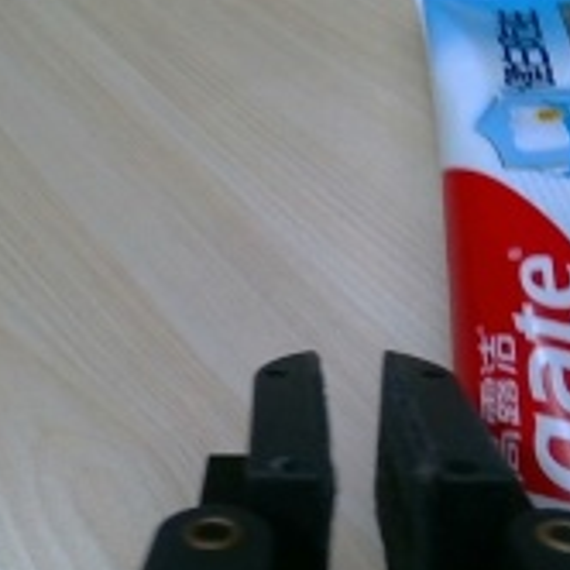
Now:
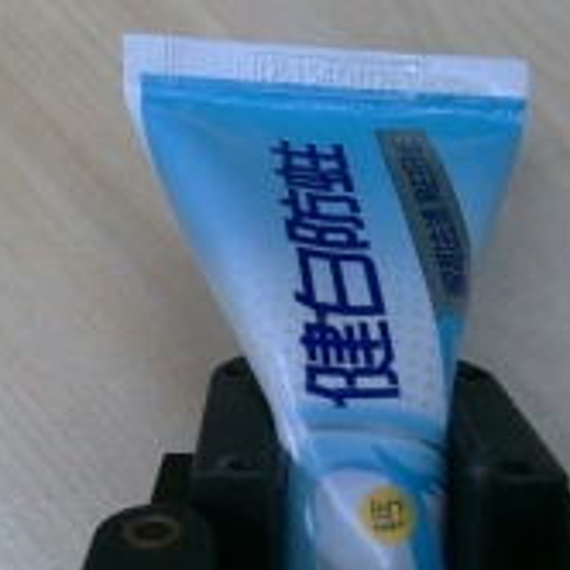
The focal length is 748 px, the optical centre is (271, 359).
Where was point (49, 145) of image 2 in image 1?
[336, 44]
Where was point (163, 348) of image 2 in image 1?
[418, 136]
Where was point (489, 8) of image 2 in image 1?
out of view
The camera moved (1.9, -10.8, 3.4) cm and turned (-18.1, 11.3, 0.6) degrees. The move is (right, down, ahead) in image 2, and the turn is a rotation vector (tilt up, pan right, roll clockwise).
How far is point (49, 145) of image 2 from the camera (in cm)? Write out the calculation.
In image 1: (336, 44)
Lens distortion: small
With the camera's turn undone = (336, 44) rotated by (18.1, -11.3, -0.6) degrees = (179, -292)
Shift in y = -292 - 145 = -437 px
Pixels from centre = -292 - 359 = -651 px
Depth = (focal length × move down - pixels from centre × move ahead) / shift = (748 × (-10.8) - (-651) × 3.4) / (-437) = (-8078.4 - (-2213.4)) / (-437) = -5865 / (-437) = 13.4 cm
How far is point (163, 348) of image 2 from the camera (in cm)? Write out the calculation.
In image 1: (418, 136)
Lens distortion: small
With the camera's turn undone = (418, 136) rotated by (18.1, -11.3, -0.6) degrees = (275, -152)
Shift in y = -152 - 348 = -500 px
Pixels from centre = -152 - 359 = -511 px
Depth = (focal length × move down - pixels from centre × move ahead) / shift = (748 × (-10.8) - (-511) × 3.4) / (-500) = (-8078.4 - (-1737.4)) / (-500) = -6341 / (-500) = 12.7 cm
